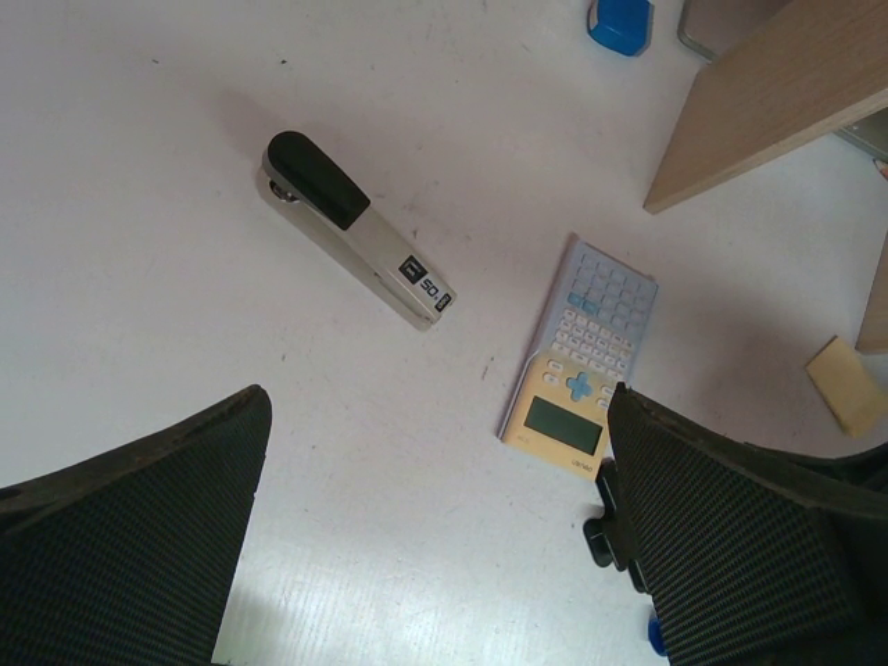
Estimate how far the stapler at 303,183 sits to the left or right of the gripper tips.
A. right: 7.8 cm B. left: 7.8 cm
B
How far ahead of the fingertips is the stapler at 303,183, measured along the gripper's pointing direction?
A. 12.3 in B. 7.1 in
B
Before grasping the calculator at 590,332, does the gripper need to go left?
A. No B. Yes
A
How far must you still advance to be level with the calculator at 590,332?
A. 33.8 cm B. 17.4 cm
B
